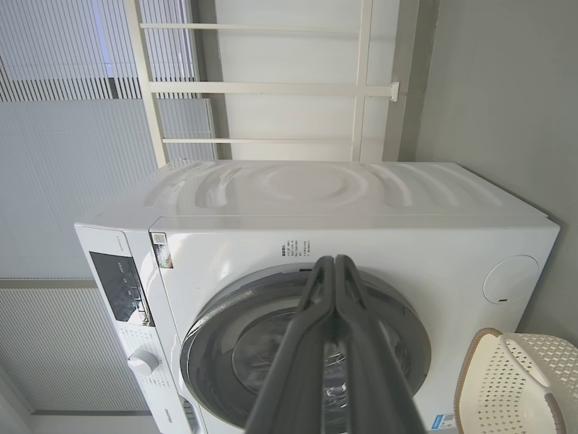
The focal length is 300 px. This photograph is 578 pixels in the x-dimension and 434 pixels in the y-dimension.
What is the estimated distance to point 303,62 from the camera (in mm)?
1026

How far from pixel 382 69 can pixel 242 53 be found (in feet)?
1.619

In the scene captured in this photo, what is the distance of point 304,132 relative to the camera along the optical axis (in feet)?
3.588

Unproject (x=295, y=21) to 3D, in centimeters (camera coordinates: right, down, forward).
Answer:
(2.3, -65.5, 98.3)

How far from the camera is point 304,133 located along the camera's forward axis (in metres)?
1.094

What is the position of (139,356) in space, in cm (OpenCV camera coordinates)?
(-23.9, 22.4, 50.4)

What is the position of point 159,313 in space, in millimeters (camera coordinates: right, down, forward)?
(-195, 147, 476)

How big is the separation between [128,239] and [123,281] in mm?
73

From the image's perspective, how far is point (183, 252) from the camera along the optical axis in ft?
1.410

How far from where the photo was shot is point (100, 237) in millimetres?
430

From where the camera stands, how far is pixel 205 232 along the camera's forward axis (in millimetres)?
417

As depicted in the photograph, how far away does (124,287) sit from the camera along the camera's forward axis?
463 millimetres

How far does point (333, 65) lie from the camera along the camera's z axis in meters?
1.022

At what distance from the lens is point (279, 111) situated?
3.521 feet
